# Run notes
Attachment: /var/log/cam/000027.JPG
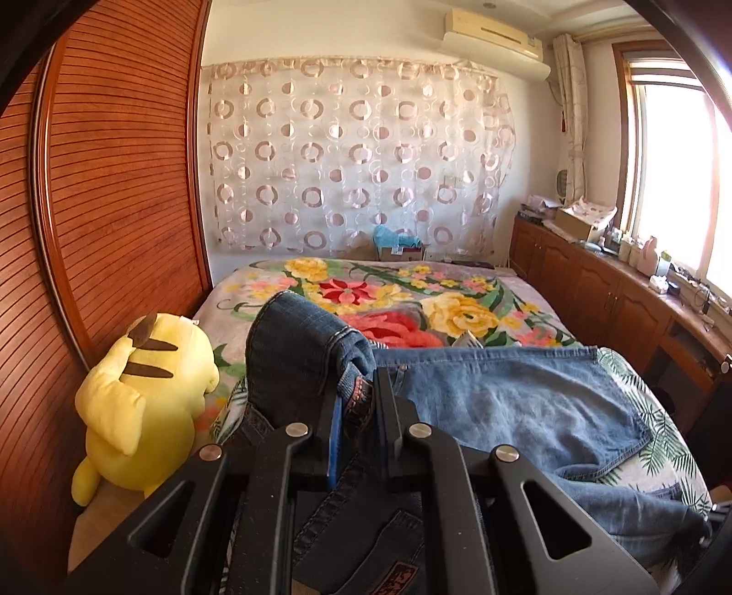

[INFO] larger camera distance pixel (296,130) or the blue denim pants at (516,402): Pixel (296,130).
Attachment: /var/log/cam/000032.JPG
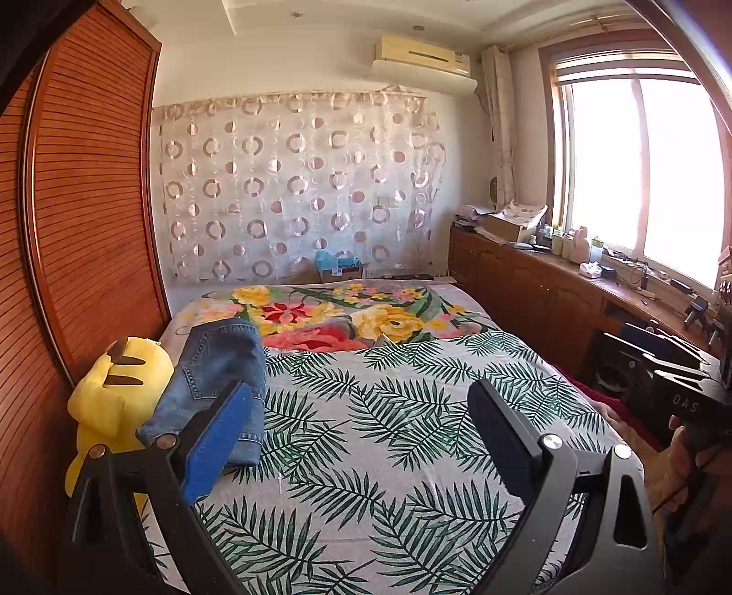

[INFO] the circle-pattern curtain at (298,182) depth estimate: 181.6 cm.
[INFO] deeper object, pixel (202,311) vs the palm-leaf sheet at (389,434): Pixel (202,311).
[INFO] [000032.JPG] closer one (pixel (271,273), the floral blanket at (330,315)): The floral blanket at (330,315).
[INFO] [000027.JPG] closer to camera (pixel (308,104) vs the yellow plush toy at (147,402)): The yellow plush toy at (147,402).
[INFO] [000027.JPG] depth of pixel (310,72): 132.6 cm.
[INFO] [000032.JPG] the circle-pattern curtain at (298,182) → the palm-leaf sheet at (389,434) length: 186.5 cm.
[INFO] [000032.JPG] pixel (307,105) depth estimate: 158.6 cm.
